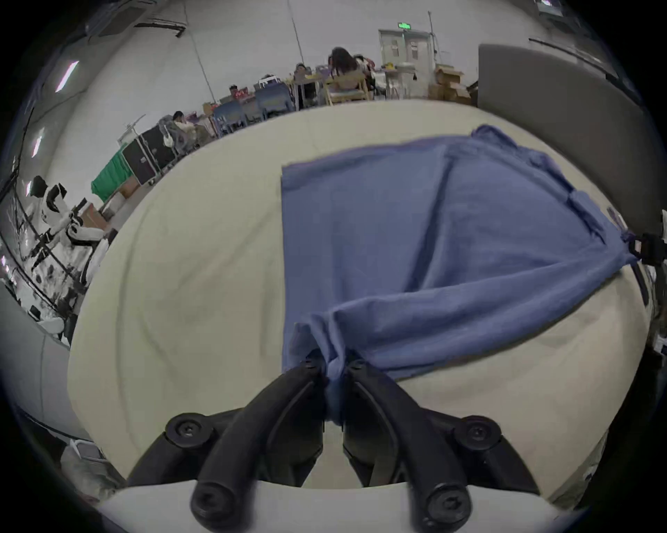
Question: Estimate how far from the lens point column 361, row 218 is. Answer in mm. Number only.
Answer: 235

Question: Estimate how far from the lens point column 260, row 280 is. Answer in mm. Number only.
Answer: 206

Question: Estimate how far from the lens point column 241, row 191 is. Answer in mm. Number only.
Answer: 347

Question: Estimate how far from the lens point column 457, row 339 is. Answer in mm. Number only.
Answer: 134

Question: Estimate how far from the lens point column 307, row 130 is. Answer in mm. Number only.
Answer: 550

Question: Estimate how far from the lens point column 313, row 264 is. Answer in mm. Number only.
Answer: 205

